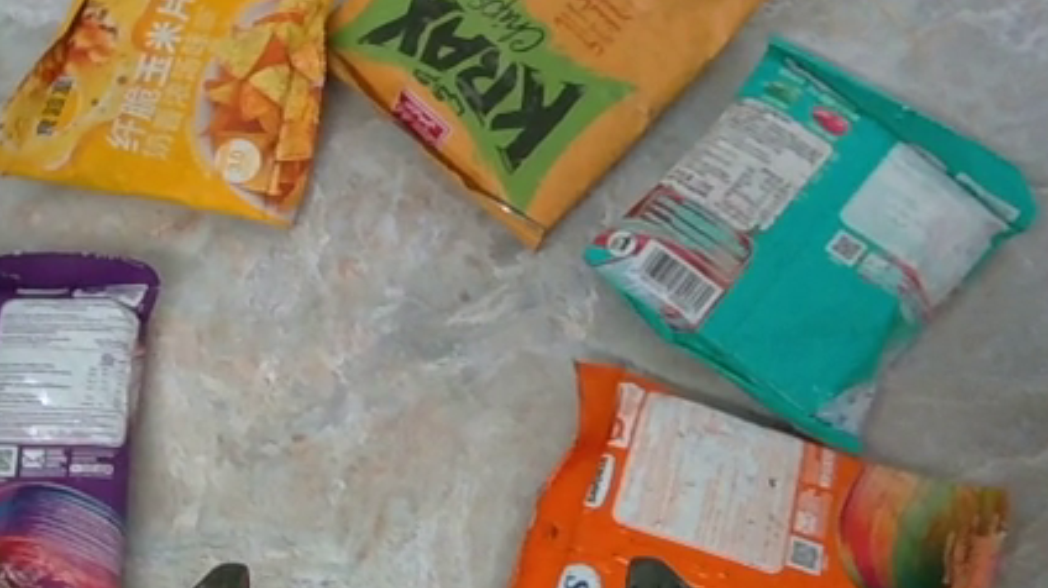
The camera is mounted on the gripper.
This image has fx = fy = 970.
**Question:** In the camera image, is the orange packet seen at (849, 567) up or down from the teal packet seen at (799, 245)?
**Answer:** Down.

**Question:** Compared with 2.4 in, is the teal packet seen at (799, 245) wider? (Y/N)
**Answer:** Y.

